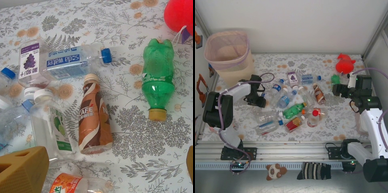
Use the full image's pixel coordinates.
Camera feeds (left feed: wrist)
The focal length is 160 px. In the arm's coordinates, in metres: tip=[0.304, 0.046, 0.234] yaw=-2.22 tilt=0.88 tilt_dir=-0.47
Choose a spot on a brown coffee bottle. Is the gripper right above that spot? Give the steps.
Brown coffee bottle: at (94, 120)
Where the gripper would land: (143, 160)
Error right in the image: about -0.075 m
Error up in the image: about 0.064 m
Image right, in the arm's axes = (cos(yaw), sin(yaw)) = (cos(-2.22), sin(-2.22)) = (-0.605, -0.797)
Image up, in the arm's axes = (-sin(yaw), cos(yaw)) = (0.797, -0.605)
Move = error right * image right + error up * image up = -0.075 * (-0.605, -0.797) + 0.064 * (0.797, -0.605) = (0.096, 0.021) m
Goal = tip + move = (0.304, 0.046) + (0.096, 0.021) = (0.400, 0.067) m
Length of the move = sqrt(0.096^2 + 0.021^2) = 0.098 m
Lined up (within 0.02 m)? 0.098 >= 0.02, so no
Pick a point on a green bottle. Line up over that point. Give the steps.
Green bottle: at (158, 76)
Where the gripper would land: (143, 160)
Error right in the image: about 0.041 m
Error up in the image: about 0.134 m
Image right, in the arm's axes = (cos(yaw), sin(yaw)) = (cos(-2.22), sin(-2.22)) = (-0.605, -0.797)
Image up, in the arm's axes = (-sin(yaw), cos(yaw)) = (0.797, -0.605)
Move = error right * image right + error up * image up = 0.041 * (-0.605, -0.797) + 0.134 * (0.797, -0.605) = (0.082, -0.114) m
Goal = tip + move = (0.304, 0.046) + (0.082, -0.114) = (0.386, -0.068) m
Length of the move = sqrt(0.082^2 + (-0.114)^2) = 0.140 m
Lined up before moving (within 0.02 m)? 0.140 >= 0.02, so no
